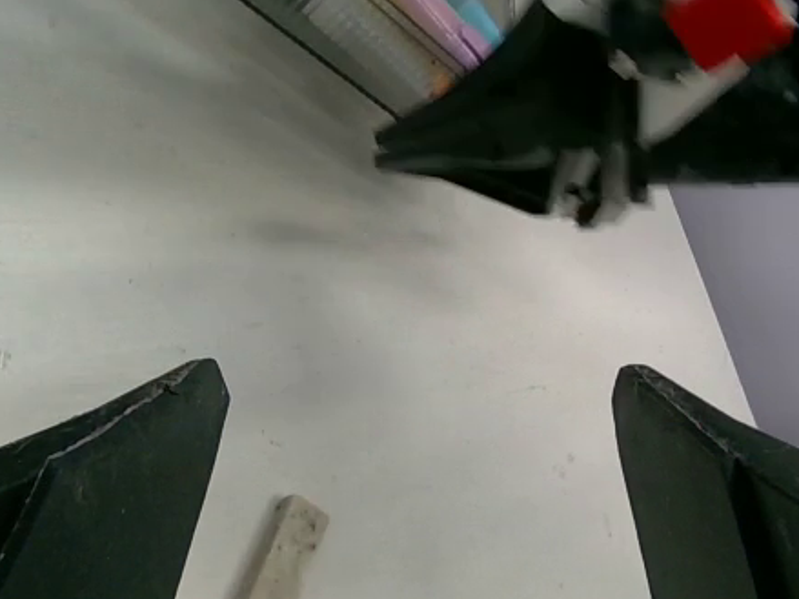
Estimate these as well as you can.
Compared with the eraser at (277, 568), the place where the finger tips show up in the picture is higher.
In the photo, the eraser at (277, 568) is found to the left of the gripper.
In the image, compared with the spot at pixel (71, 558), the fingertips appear higher.
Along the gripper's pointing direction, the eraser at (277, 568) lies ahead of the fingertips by 12 millimeters.
